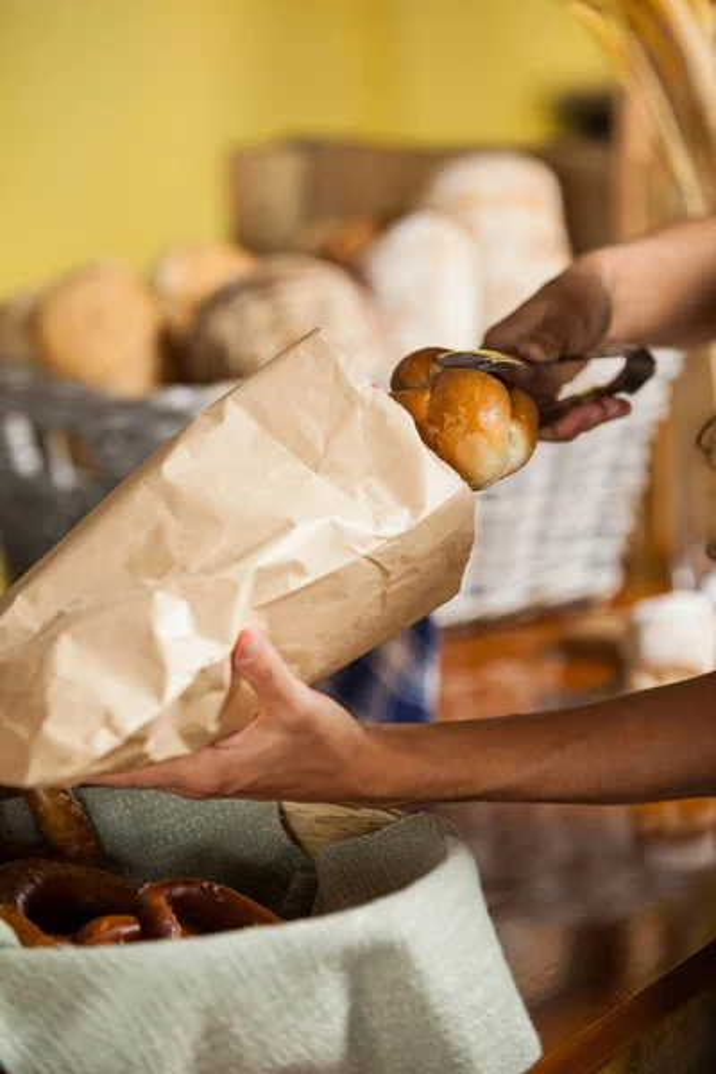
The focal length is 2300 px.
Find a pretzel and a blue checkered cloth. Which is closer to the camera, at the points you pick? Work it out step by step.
Pretzel: pixel (197, 908), depth ≈ 140.4 cm
Blue checkered cloth: pixel (392, 679), depth ≈ 195.8 cm
Depths: 140.4 < 195.8
Answer: pretzel
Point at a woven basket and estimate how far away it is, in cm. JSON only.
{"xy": [564, 512], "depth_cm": 224.8}
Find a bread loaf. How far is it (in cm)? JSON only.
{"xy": [283, 319], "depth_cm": 214.4}
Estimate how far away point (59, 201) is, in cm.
286.6
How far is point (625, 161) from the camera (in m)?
2.457
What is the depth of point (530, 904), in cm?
160.2
